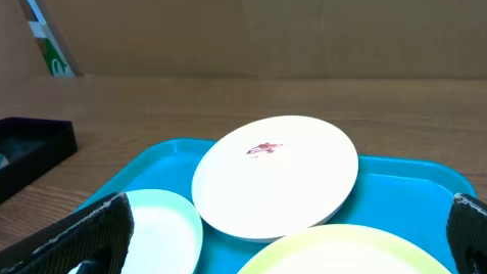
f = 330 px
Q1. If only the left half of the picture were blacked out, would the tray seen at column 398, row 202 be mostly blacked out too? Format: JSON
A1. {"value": "no"}

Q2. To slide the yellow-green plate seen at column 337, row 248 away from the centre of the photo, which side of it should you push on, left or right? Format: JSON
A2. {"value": "left"}

